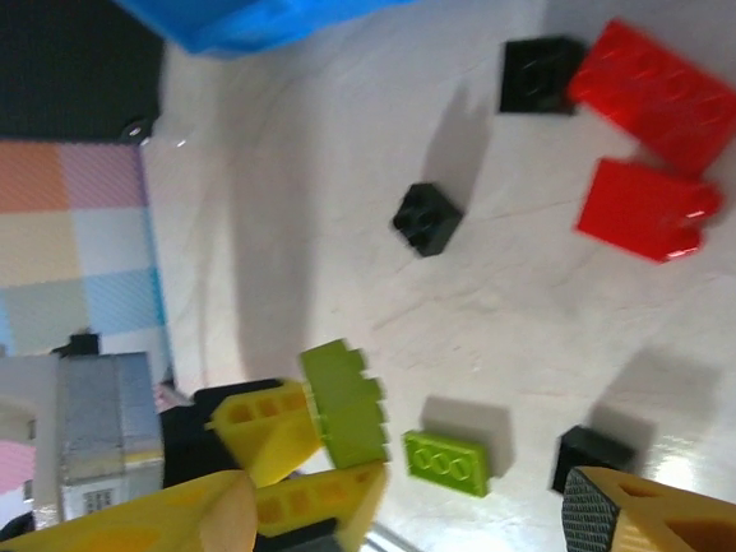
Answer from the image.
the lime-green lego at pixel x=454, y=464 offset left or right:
right: 0.031 m
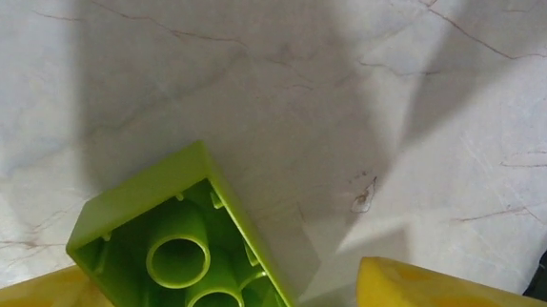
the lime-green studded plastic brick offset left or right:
left: 0.006 m
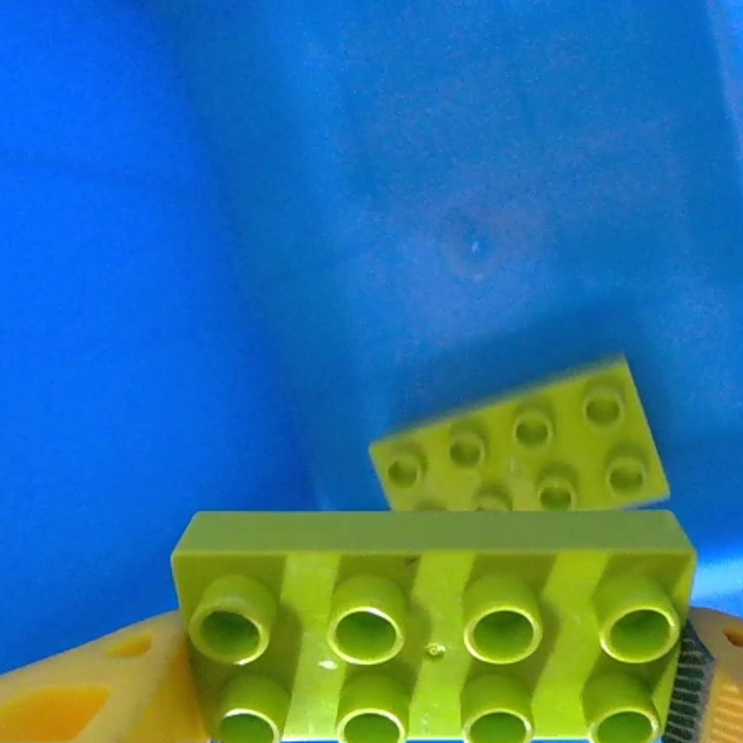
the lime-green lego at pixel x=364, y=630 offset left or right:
left: 0.010 m
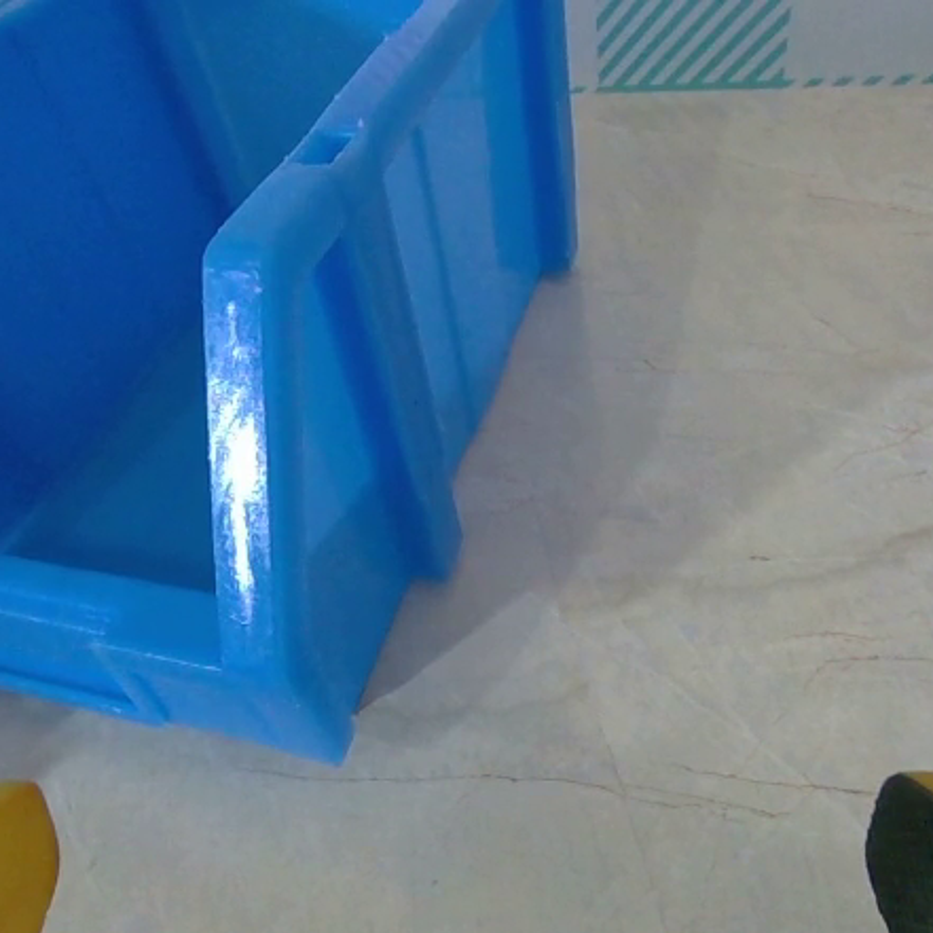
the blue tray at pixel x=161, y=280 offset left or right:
left: 0.107 m
